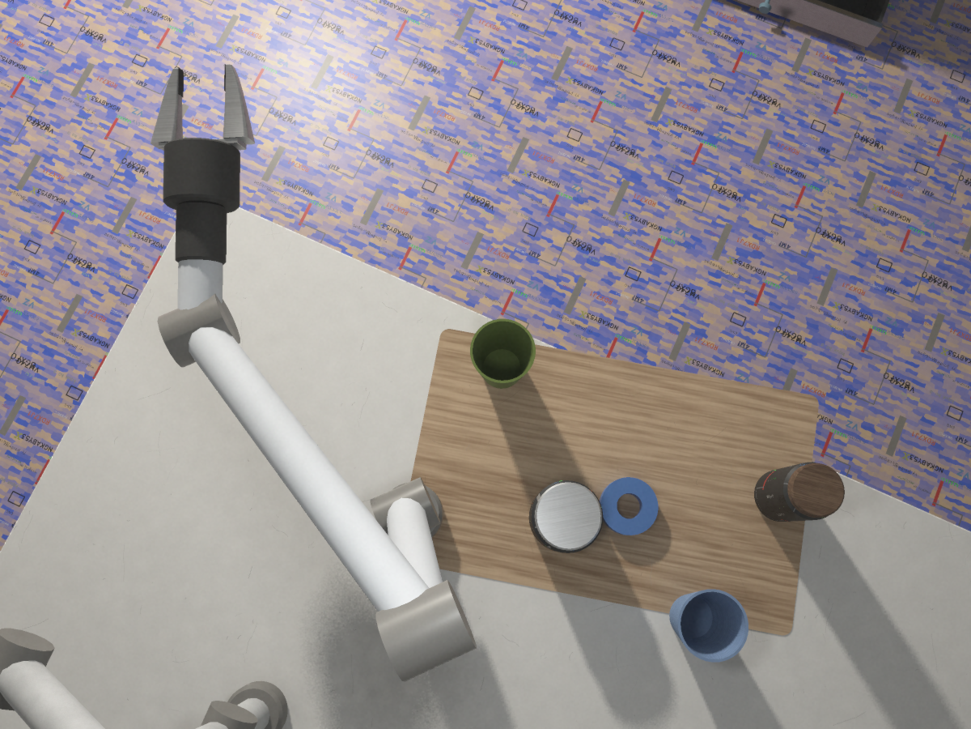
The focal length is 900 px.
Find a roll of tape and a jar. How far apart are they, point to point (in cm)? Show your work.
Roll of tape: pixel (644, 501), depth: about 112.3 cm
Jar: pixel (566, 517), depth: about 104.3 cm
Gap in the image plane: about 10.6 cm
Depth gap = 112.3 - 104.3 = 8.0 cm
Total distance = sqrt(gap in the image plane^2 + depth gap^2) = sqrt(10.6^2 + 8.0^2) = 13.3 cm
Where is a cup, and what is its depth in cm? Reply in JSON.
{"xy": [710, 624], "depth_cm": 110.9}
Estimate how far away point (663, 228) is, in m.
1.962
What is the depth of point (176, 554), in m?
1.133
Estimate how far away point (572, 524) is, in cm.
104.2
